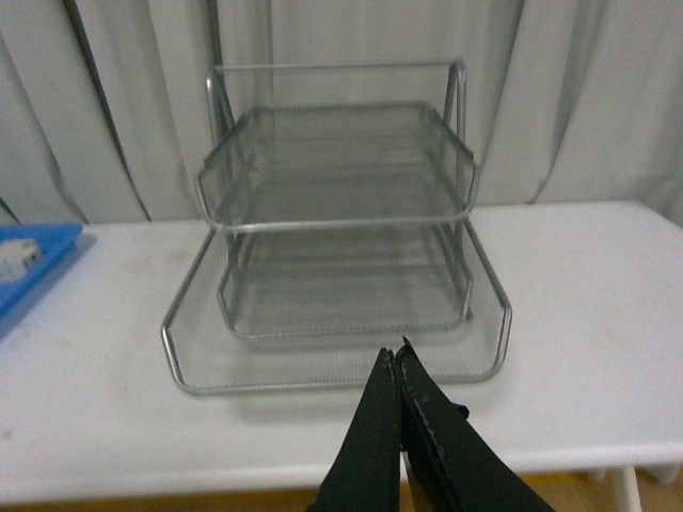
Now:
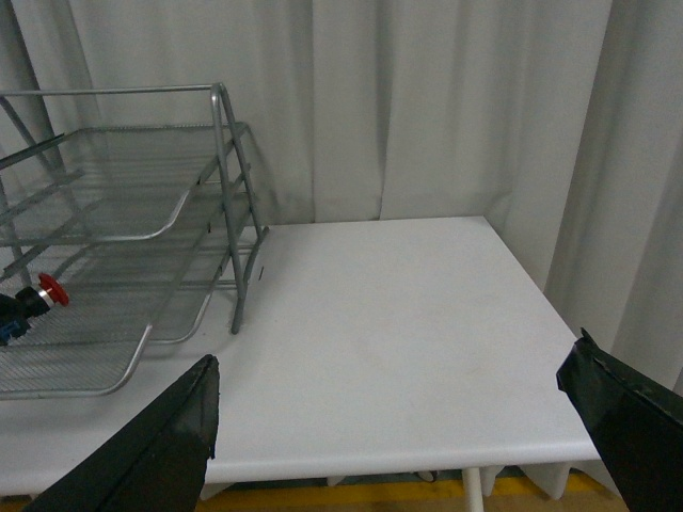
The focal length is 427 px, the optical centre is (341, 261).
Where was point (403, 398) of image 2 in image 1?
hidden
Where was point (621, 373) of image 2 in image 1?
on the gripper
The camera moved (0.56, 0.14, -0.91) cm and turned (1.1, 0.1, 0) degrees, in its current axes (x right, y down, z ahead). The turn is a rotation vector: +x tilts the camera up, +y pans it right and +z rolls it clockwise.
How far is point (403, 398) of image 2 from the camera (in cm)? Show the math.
Same point in image 1: hidden, so can't triangulate
Estimated depth ~ 42.3 cm
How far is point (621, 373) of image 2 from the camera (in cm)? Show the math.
Same point in image 1: it moves with the camera, so can't triangulate
Estimated depth ~ 8.3 cm
